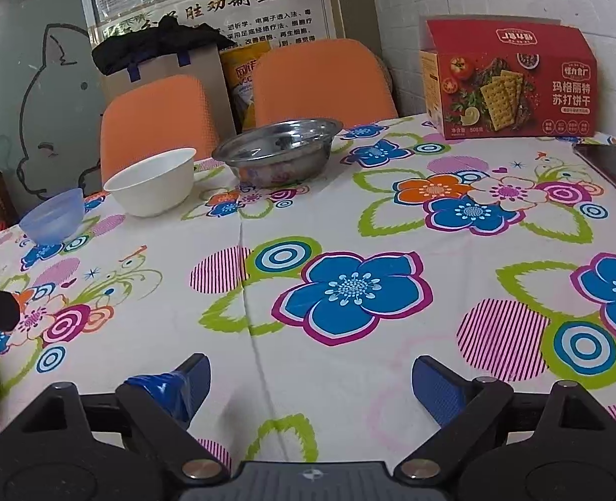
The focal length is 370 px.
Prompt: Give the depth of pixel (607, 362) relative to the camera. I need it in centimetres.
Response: About 13.1 cm from the camera.

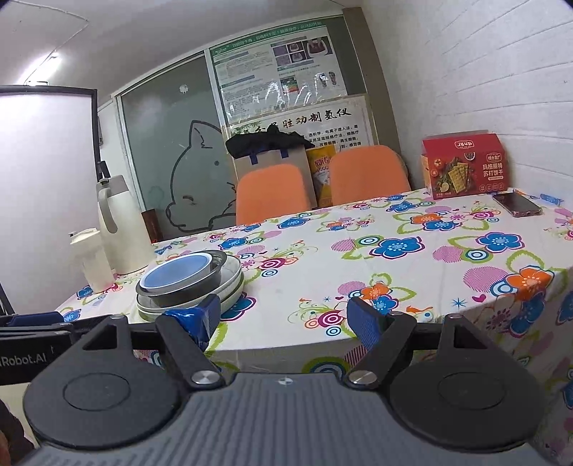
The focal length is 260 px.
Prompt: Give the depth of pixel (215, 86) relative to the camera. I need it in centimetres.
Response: About 159.0 cm from the camera.

